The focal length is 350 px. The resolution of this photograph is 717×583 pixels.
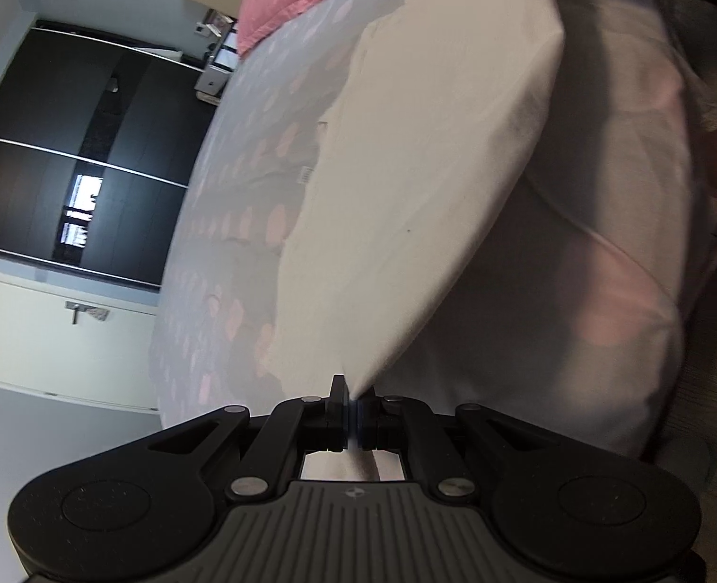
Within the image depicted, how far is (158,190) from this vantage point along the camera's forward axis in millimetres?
2182

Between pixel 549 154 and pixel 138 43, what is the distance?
9.715 feet

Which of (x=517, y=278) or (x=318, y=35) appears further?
(x=318, y=35)

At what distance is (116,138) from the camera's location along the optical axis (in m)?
1.893

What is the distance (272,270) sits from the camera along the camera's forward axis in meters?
0.477

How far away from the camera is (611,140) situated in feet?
0.519

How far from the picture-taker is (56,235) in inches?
70.10

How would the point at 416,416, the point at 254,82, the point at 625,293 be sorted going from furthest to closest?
the point at 254,82 > the point at 625,293 > the point at 416,416

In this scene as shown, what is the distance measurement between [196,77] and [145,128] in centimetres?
55.9

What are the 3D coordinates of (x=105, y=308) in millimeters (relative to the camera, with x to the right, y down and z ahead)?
(-1814, 112, 2055)

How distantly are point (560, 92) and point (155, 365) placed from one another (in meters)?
1.554

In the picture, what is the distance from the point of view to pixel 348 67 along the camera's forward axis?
44.7 centimetres

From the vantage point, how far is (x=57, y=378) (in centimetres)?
185.8

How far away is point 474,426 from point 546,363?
0.114m

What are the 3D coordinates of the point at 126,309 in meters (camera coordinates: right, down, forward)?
(-1.680, 0.122, 2.158)

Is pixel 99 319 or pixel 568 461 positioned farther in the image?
pixel 99 319

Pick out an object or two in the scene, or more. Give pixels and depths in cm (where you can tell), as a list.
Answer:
- cream garment [413, 186]
- bed [229, 210]: 73.7 cm

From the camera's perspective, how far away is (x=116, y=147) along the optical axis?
1.913m
